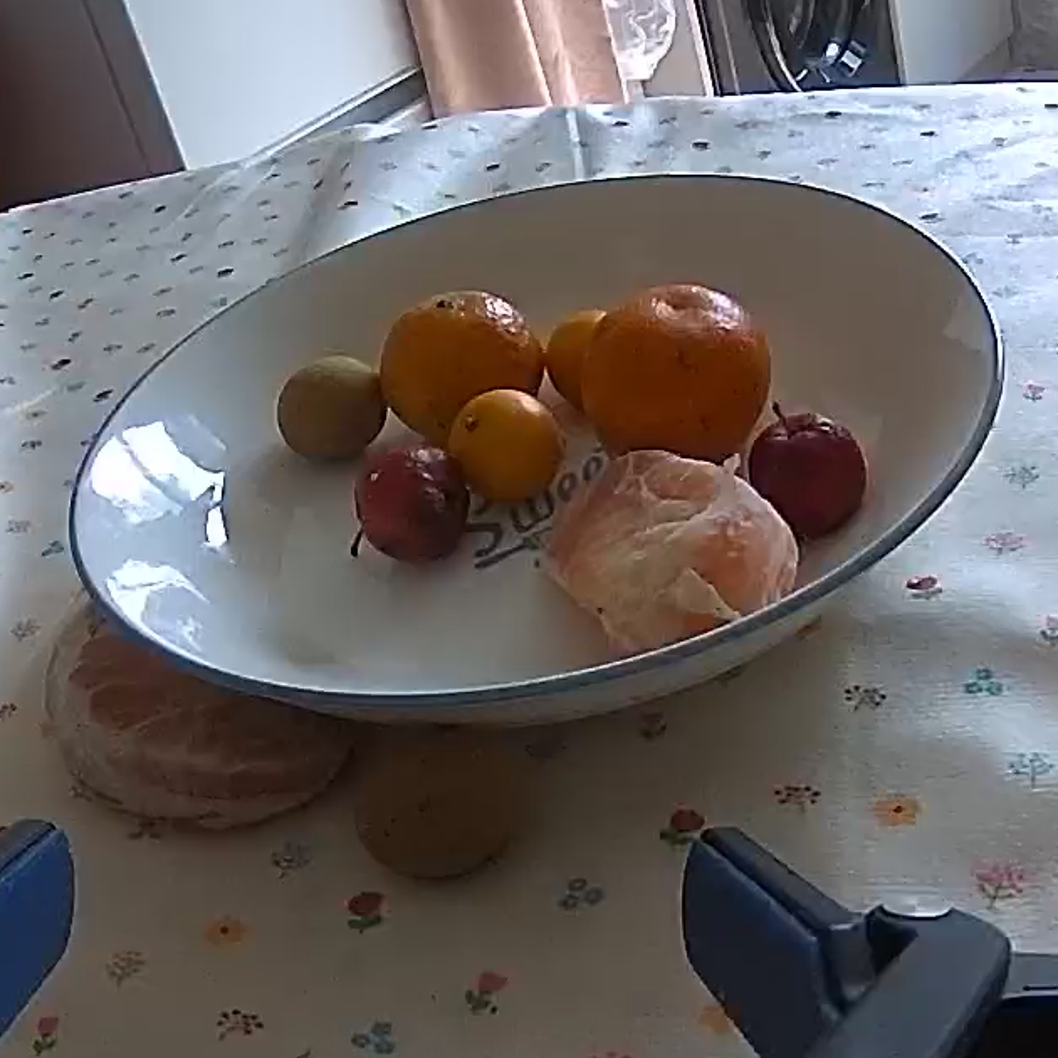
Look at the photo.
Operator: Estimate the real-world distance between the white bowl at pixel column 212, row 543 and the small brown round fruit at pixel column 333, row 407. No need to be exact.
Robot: 5 cm
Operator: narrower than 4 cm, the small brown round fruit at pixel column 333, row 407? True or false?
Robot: true
